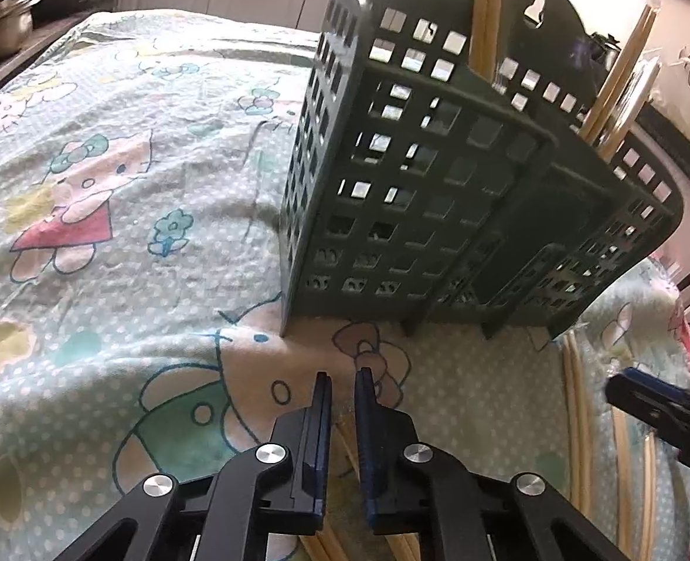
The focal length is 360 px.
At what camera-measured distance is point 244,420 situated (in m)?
0.115

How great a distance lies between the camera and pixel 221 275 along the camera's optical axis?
5.86 inches

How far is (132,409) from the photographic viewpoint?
10.0 centimetres

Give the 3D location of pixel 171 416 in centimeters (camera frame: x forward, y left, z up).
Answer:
(10.6, 5.9, -4.5)

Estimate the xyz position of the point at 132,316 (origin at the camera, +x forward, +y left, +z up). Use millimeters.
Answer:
(124, 83, -13)

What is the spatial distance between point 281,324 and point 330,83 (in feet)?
0.299

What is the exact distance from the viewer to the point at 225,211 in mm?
171

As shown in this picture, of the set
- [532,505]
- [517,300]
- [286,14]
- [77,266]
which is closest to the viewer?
[532,505]

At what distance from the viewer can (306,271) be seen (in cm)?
12.3

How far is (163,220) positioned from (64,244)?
51 mm

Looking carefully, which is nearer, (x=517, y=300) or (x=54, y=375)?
(x=54, y=375)

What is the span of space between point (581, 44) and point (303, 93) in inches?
8.73

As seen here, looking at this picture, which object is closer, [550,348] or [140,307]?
[140,307]

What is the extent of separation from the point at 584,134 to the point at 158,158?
9.48 inches

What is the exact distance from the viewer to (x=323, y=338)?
14.4 centimetres

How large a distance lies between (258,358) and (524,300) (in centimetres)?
12.4

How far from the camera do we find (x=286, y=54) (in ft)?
1.060

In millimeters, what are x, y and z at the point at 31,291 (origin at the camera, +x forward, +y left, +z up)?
(111, 133, -3)

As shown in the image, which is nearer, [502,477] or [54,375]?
[54,375]

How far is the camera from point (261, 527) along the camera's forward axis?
0.058 metres

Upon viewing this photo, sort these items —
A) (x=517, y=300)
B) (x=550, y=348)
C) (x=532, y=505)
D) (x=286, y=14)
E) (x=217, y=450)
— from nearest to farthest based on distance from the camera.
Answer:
(x=532, y=505), (x=217, y=450), (x=517, y=300), (x=550, y=348), (x=286, y=14)

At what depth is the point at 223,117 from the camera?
8.76 inches

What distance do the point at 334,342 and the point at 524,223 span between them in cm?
8.7
